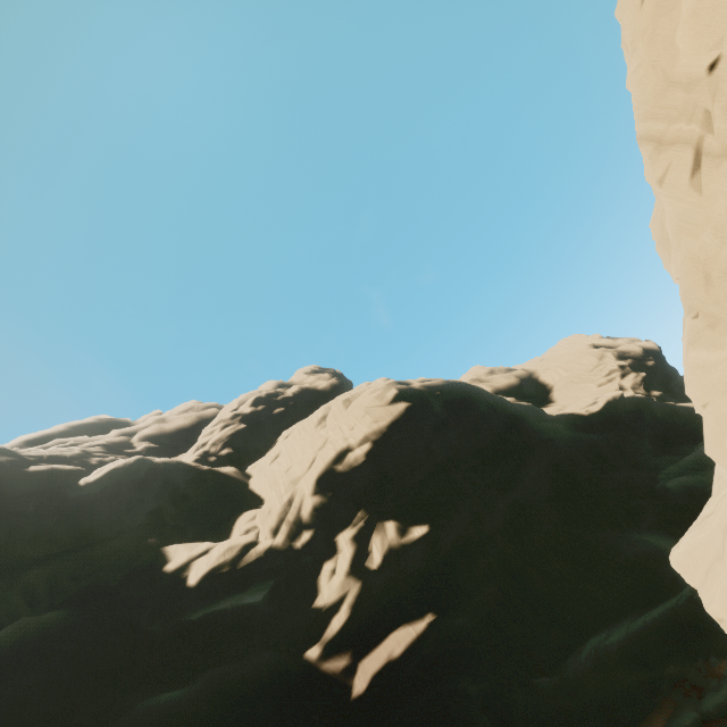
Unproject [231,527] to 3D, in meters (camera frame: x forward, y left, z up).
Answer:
(38.12, 13.88, -17.22)

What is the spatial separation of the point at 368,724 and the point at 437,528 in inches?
521

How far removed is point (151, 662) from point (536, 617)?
29174mm

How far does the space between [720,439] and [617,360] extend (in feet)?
222

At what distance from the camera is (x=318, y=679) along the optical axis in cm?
2397

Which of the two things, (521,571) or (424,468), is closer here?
(521,571)

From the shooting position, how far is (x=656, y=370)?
65312 mm

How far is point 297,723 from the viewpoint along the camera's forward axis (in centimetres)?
2150

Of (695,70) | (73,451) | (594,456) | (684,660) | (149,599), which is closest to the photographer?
(695,70)

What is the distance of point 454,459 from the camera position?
1558 inches

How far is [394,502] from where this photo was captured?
33.4m

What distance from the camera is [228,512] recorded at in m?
42.4

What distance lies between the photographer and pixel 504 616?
2783 centimetres

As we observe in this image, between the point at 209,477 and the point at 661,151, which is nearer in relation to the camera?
the point at 661,151

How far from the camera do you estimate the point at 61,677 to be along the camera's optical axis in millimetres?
24344

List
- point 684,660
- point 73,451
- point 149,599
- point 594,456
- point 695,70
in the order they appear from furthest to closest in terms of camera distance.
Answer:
point 73,451 → point 594,456 → point 149,599 → point 684,660 → point 695,70

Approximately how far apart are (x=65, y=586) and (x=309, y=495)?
77.3ft

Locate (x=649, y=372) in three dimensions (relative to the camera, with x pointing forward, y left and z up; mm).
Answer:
(63500, -49907, -1488)

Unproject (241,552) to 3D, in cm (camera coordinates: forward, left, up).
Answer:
(3334, 1120, -1735)

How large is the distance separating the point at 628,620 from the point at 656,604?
2352 millimetres

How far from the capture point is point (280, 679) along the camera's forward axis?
23812 mm

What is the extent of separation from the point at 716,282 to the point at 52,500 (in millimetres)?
61573

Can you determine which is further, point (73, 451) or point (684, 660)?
point (73, 451)
